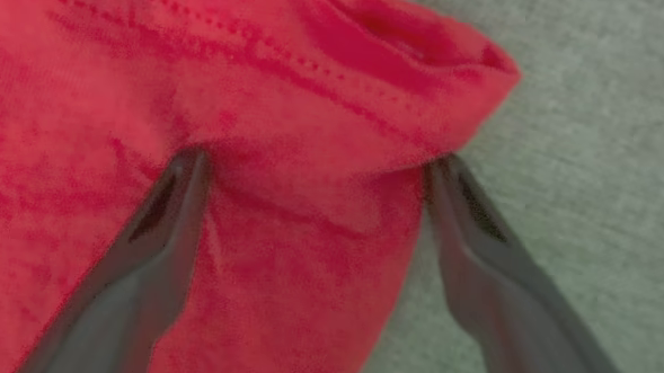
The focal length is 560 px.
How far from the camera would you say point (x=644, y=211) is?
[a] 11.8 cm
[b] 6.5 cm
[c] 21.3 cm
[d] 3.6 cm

a

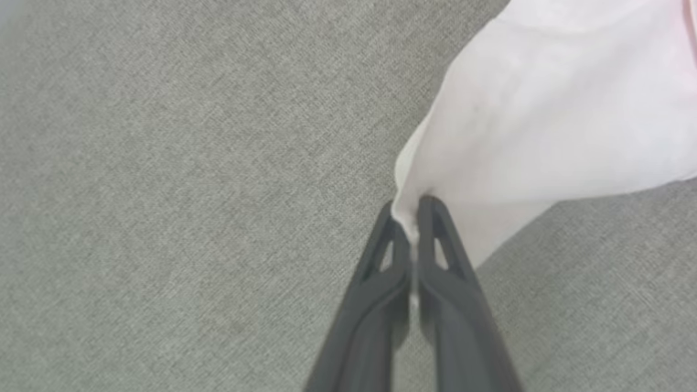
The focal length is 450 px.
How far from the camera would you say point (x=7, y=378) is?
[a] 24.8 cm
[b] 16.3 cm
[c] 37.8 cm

a

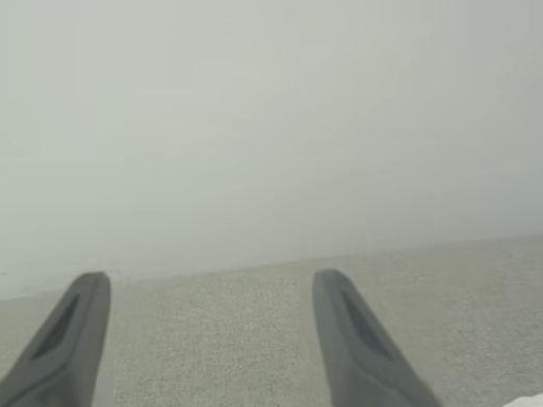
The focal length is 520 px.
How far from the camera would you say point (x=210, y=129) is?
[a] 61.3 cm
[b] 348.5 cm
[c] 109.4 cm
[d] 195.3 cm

a

